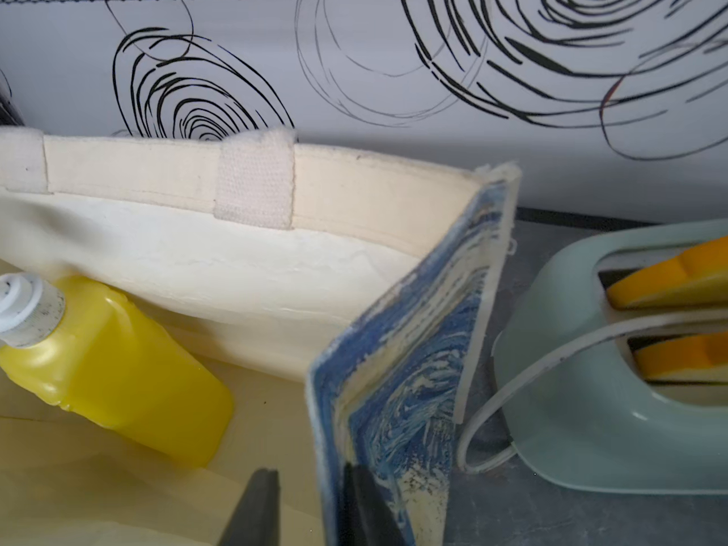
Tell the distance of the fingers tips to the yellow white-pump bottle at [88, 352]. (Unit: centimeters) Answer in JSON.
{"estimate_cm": 17.2}

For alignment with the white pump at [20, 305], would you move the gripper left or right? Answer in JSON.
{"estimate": "left"}

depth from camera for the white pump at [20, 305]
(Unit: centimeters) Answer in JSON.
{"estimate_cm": 19.4}

